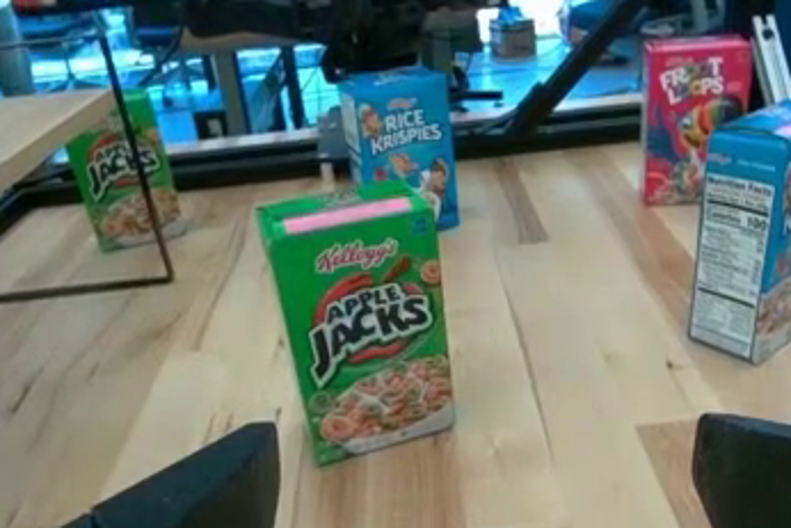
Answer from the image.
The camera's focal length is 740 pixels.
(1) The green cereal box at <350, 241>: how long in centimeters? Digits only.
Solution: 12.6
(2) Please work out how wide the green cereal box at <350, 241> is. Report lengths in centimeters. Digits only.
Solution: 7.1
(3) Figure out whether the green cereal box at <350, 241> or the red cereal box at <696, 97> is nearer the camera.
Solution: green cereal box
